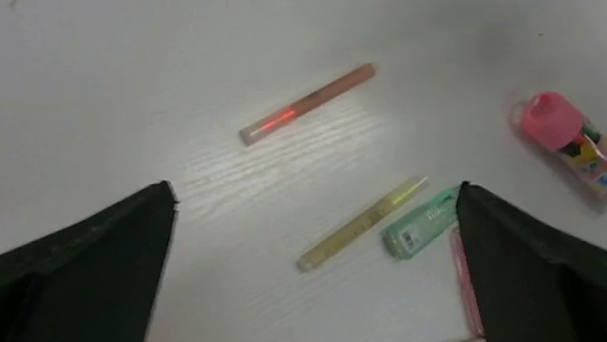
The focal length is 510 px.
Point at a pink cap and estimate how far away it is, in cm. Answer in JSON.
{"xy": [551, 119], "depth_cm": 43.1}
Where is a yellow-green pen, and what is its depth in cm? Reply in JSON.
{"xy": [390, 202], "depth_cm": 37.8}
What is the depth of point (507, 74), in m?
0.450
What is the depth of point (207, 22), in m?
0.352
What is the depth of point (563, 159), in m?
0.442
